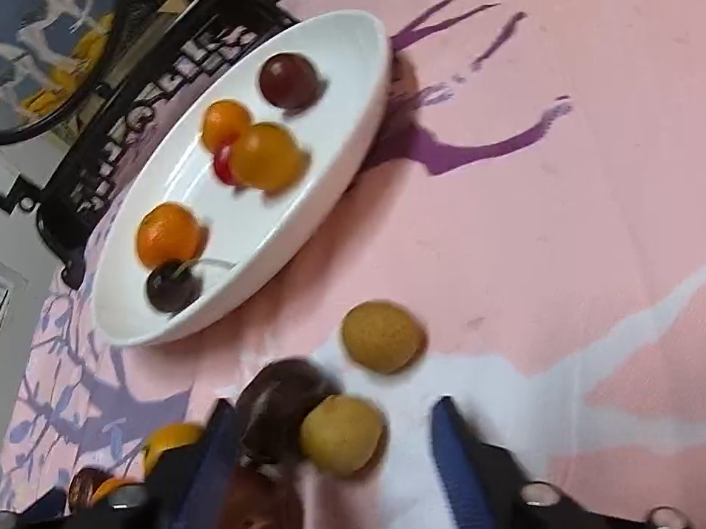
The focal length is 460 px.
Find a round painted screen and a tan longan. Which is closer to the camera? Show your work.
Round painted screen: at (8, 9), depth ≈ 31.3 cm
Tan longan: at (343, 433), depth ≈ 13.1 cm
Compare the depths: 13.1 < 31.3
Closer to the camera: tan longan
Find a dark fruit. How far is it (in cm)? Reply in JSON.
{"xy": [279, 405], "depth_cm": 14.0}
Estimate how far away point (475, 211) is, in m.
0.159
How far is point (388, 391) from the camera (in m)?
0.150
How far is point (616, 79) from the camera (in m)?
0.137
